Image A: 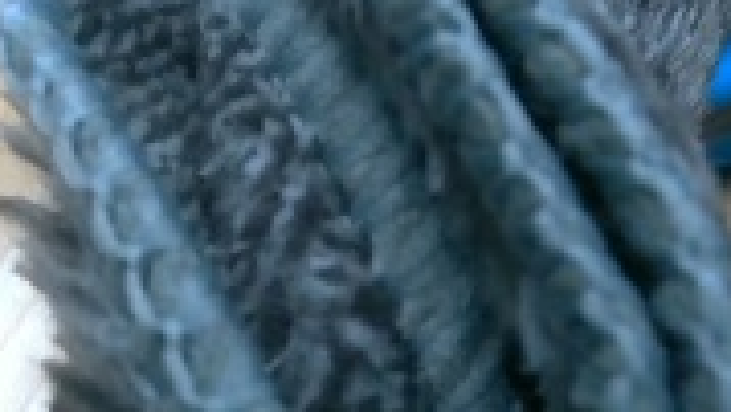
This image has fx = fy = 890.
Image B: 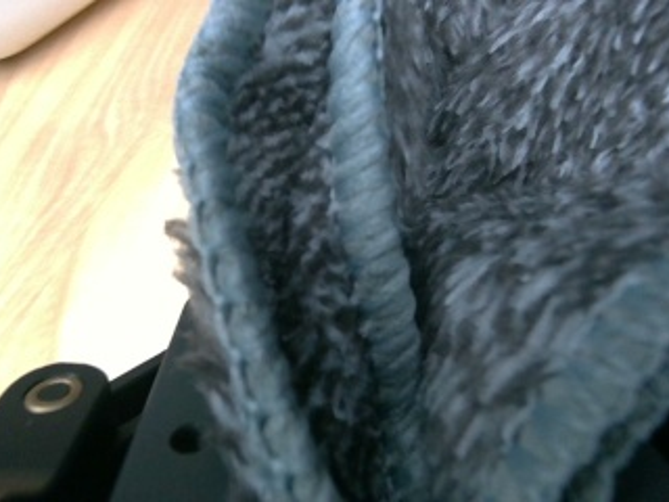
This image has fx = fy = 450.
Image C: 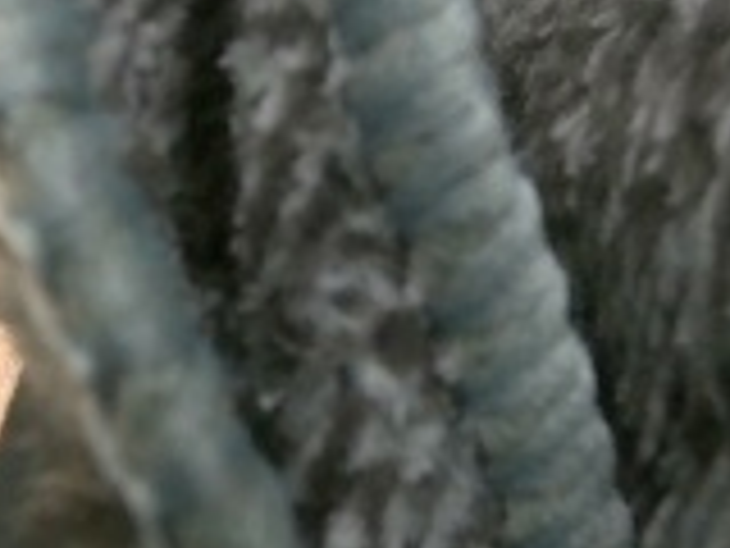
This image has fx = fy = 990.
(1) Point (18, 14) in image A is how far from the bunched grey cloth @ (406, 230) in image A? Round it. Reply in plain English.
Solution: They're about 3cm apart.
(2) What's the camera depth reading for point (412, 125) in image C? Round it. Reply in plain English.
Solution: Maybe 6cm.
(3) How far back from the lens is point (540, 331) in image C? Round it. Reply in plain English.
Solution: Estimated at 7cm.
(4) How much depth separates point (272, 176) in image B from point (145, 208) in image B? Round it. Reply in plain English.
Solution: It's 8cm farther away.
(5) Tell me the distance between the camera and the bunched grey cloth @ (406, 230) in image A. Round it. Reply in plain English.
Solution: About 7cm.
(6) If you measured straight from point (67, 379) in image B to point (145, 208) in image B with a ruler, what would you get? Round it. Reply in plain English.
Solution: Estimated: 9cm.
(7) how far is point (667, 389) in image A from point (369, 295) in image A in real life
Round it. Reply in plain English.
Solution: The distance is about 2cm.
